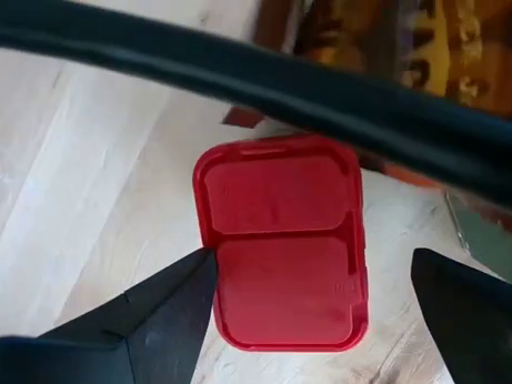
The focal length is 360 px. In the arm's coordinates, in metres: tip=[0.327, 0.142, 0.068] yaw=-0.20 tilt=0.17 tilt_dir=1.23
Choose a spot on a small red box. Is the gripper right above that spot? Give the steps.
Small red box: pixel (285, 258)
Going straight down, the gripper lands at: (316, 262)
Gap right in the image ≈ -0.010 m
Gap up in the image ≈ 0.002 m
Image right, in the arm's axes = (cos(yaw), sin(yaw)) = (cos(-0.20), sin(-0.20)) = (0.980, -0.199)
Image up, in the arm's axes = (-sin(yaw), cos(yaw)) = (0.199, 0.980)
Move = gap right * image right + gap up * image up = -0.010 * (0.980, -0.199) + 0.002 * (0.199, 0.980) = (-0.009, 0.004) m
Target = tip + move = (0.327, 0.142) + (-0.009, 0.004) = (0.318, 0.146) m
Length of the move = sqrt((-0.009)^2 + 0.004^2) = 0.010 m
Lined up (within 0.02 m)? 0.010 < 0.02, so yes
